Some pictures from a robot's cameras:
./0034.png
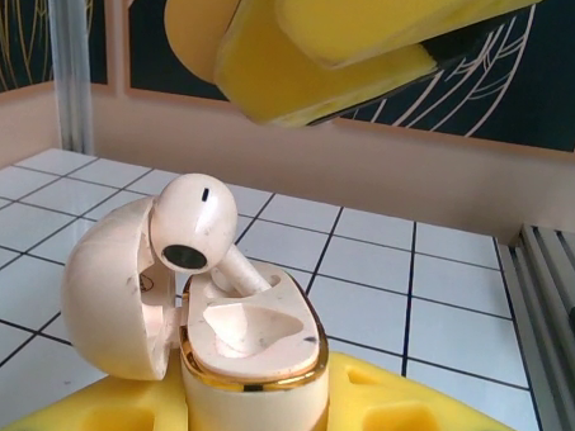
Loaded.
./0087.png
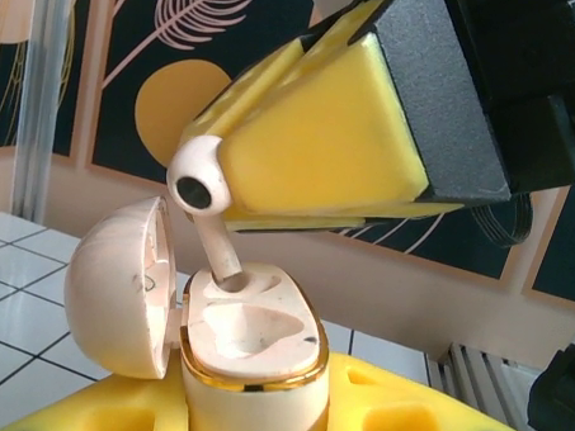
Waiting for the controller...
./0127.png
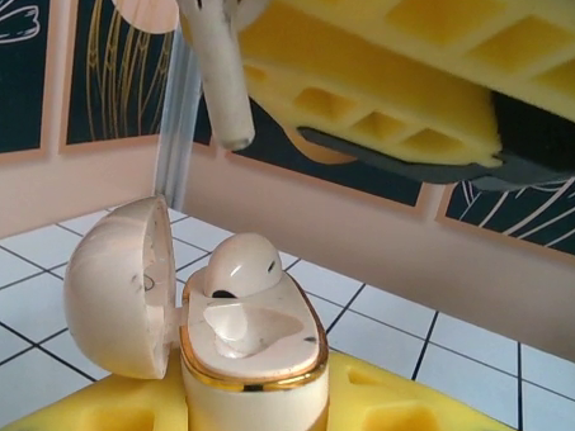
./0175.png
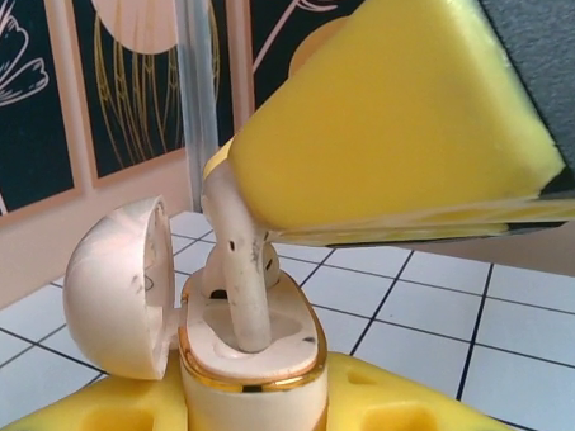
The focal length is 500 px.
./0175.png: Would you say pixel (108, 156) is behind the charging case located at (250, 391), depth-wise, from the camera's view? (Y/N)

Y

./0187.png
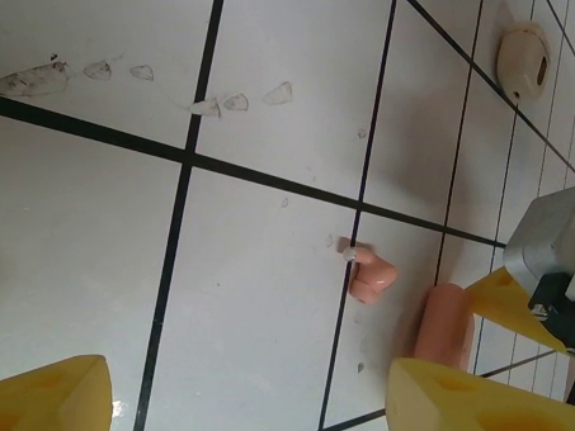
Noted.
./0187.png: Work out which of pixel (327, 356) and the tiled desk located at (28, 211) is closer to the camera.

the tiled desk located at (28, 211)

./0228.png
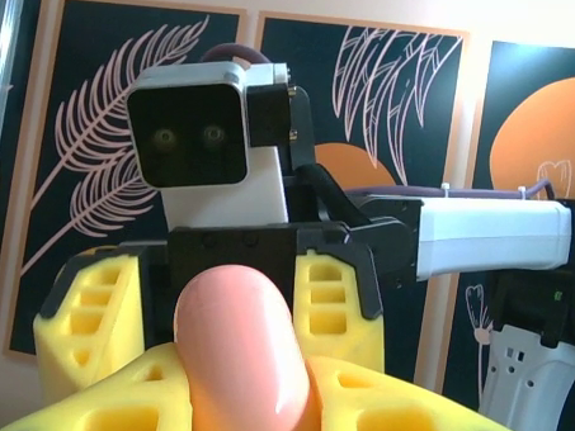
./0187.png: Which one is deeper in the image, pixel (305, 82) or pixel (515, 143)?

pixel (515, 143)

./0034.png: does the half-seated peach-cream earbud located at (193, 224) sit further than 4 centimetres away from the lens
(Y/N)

Y

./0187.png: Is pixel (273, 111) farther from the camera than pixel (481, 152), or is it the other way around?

pixel (481, 152)

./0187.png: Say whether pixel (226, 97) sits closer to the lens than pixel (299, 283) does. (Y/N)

Y

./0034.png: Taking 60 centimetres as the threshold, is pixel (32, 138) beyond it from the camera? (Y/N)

Y

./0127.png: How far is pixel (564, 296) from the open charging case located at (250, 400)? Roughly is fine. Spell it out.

seventy-two centimetres

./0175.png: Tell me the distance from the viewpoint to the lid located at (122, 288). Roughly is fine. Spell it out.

seven centimetres

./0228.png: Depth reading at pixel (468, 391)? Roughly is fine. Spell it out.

seventy-eight centimetres

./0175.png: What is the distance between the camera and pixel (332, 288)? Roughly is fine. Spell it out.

sixty-two centimetres

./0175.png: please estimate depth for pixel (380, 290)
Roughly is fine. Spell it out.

sixty-two centimetres

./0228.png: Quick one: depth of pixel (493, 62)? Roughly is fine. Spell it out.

eighty centimetres

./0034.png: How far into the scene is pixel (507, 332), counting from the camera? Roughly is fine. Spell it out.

fifty centimetres

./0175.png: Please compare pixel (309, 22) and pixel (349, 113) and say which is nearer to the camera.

pixel (349, 113)

